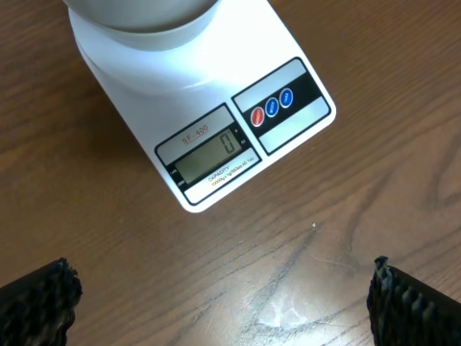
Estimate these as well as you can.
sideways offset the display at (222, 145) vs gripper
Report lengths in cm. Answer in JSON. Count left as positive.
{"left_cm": 0.3}
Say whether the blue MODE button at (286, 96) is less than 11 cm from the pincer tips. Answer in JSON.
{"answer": false}
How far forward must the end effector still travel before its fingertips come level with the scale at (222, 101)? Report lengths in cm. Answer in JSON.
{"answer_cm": 17.7}
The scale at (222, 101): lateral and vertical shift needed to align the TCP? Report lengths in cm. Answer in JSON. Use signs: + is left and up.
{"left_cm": 0.3, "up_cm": 1.4}
